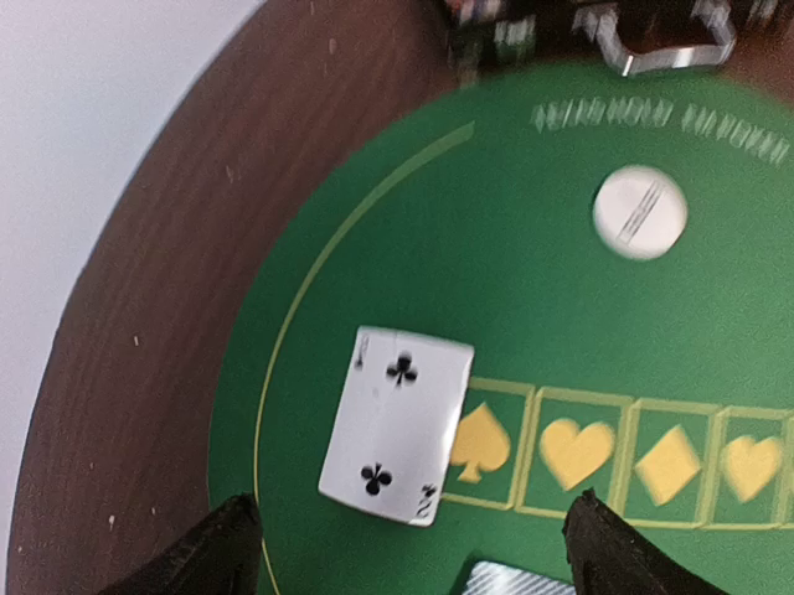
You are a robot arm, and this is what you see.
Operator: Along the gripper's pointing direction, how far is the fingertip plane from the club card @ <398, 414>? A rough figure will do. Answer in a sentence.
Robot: Only counting the approach direction, the club card @ <398, 414> is forward of the fingertip plane by 3 inches.
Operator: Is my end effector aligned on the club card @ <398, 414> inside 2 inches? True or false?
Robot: true
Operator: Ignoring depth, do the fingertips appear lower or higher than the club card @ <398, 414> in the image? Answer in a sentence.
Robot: The fingertips are lower in the image.
